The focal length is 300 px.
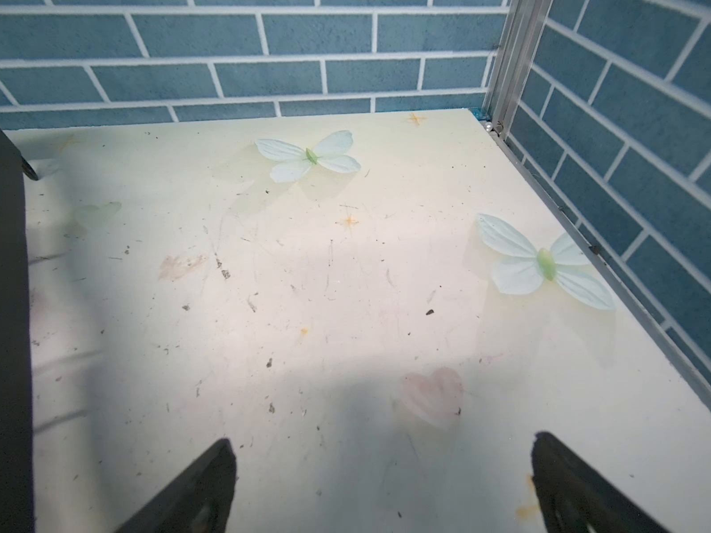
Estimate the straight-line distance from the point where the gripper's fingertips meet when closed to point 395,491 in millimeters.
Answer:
65

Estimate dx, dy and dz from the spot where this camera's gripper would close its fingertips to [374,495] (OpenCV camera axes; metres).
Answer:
(0.002, 0.046, 0.044)

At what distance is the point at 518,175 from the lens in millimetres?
295

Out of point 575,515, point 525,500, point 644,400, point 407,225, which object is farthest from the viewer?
point 407,225

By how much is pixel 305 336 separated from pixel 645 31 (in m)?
0.345

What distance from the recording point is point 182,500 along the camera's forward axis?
0.231 ft

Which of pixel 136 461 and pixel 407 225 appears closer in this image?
pixel 136 461

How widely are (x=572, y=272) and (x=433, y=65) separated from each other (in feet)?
0.997

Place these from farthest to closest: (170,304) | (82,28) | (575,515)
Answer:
(82,28), (170,304), (575,515)

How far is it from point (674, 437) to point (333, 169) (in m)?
0.307

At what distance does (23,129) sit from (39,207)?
0.157 m

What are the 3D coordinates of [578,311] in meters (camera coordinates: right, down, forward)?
(0.155, 0.029, 0.195)

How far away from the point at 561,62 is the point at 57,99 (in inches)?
21.98

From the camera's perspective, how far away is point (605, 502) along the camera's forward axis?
60 mm

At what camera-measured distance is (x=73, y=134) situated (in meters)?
0.353

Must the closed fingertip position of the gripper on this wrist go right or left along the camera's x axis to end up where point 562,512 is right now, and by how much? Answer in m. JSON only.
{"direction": "right", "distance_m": 0.047}

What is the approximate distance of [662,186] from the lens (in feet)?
0.738

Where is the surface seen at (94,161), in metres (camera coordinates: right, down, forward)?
(-0.251, -0.095, 0.318)

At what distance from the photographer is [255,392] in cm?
16.8

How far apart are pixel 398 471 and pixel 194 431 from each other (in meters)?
0.105

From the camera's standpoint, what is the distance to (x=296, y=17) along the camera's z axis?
34.0cm

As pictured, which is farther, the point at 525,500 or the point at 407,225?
the point at 407,225

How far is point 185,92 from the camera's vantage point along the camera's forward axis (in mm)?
380

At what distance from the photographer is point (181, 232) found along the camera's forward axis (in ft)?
0.827

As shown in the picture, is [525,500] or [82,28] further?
[82,28]

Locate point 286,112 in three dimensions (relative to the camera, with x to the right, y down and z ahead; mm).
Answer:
(-87, -186, 406)

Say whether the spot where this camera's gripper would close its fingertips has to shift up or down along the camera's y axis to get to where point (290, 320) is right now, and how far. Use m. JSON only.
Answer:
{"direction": "up", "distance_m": 0.021}
